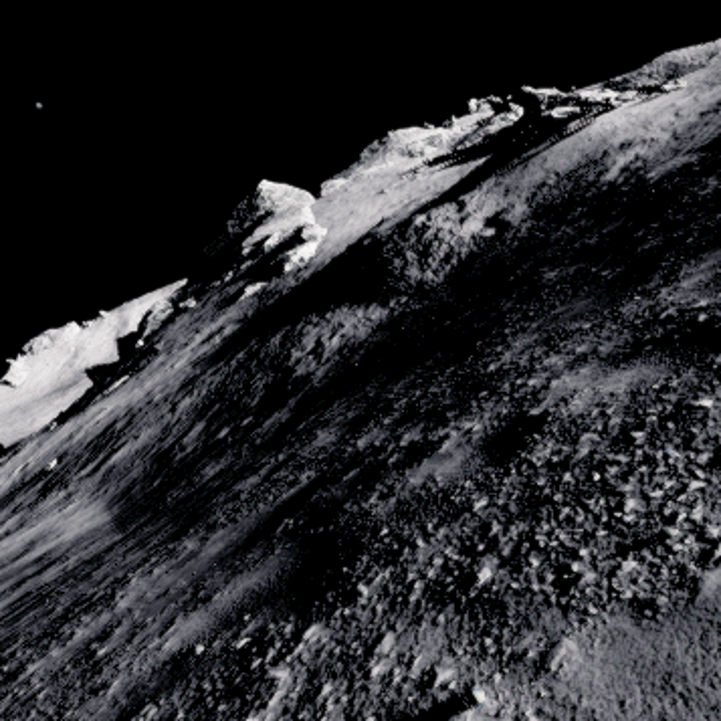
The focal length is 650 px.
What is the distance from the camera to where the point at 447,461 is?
12.0ft

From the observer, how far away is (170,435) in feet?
64.5

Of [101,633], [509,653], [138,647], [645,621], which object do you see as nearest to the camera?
[645,621]

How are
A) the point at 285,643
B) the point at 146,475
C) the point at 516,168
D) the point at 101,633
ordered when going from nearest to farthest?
the point at 285,643 → the point at 101,633 → the point at 146,475 → the point at 516,168

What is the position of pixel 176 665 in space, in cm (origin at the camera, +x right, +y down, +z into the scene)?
(-79, 126, 280)

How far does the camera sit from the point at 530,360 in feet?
17.3

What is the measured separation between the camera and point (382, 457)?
4.70 metres

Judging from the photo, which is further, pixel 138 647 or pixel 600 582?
pixel 138 647

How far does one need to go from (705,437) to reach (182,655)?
221cm

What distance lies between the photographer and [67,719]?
112 inches

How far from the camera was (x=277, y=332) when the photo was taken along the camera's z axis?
2488cm

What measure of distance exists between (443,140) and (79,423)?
192 ft

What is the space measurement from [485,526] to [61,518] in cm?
1677

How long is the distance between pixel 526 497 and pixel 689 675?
1207mm

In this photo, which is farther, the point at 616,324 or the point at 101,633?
the point at 616,324

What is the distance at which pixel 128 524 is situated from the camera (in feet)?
38.6

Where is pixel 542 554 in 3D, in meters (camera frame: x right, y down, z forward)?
(0.51, 0.55, 2.09)

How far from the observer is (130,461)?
19696 millimetres

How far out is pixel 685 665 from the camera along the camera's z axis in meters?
1.40

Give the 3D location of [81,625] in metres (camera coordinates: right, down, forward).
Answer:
(-2.02, 1.87, 4.65)

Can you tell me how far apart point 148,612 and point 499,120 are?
7717 cm

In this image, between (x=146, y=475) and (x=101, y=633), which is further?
(x=146, y=475)

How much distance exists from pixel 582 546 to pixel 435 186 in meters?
54.8
